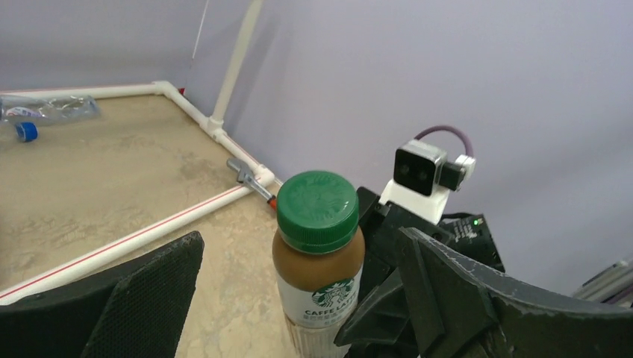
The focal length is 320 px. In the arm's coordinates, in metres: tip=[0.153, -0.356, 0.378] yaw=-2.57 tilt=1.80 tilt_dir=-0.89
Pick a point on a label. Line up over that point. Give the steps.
Label: at (317, 309)
Going straight down, the gripper lands at: (304, 233)
Gap right in the image: about 0.032 m
Gap up in the image: about 0.006 m (measured parallel to the ground, though from here the point appears below the landing spot)
Image right, in the arm's axes = (cos(yaw), sin(yaw)) = (cos(-2.57), sin(-2.57)) = (-0.841, -0.541)
Image up, in the arm's axes = (-sin(yaw), cos(yaw)) = (0.541, -0.841)
Move = gap right * image right + gap up * image up = 0.032 * (-0.841, -0.541) + 0.006 * (0.541, -0.841) = (-0.024, -0.022) m
Target = tip + move = (0.153, -0.356) + (-0.024, -0.022) = (0.129, -0.378) m
Length of the move = sqrt((-0.024)^2 + (-0.022)^2) = 0.033 m
Lined up before moving (within 0.02 m)? 0.033 >= 0.02, so no
